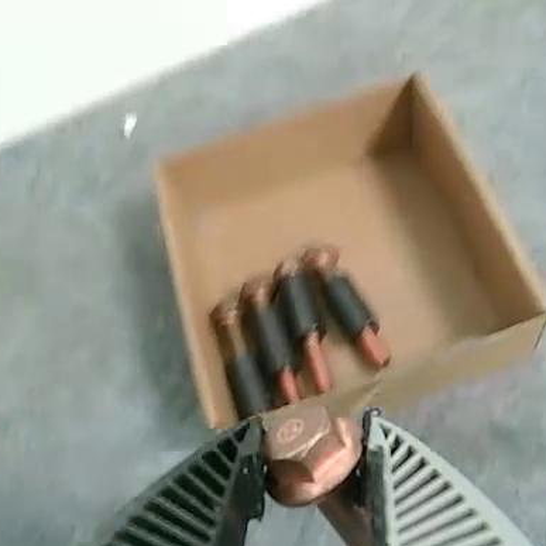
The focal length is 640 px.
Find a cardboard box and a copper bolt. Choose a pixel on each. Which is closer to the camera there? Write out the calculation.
Cardboard box: at (368, 172), depth ≈ 37.4 cm
Copper bolt: at (312, 450), depth ≈ 12.2 cm
Compare the depths: 12.2 < 37.4
Closer to the camera: copper bolt
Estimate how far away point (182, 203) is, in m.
0.357
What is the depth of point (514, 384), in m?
0.311
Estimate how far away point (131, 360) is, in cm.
34.7
